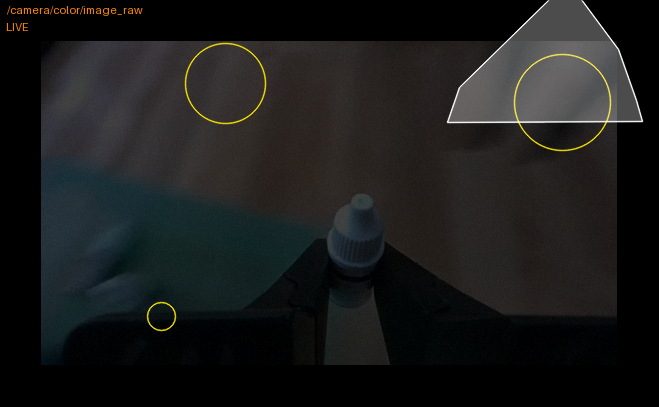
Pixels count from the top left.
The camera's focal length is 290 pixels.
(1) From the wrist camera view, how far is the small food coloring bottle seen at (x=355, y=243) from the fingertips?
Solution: 29 mm.
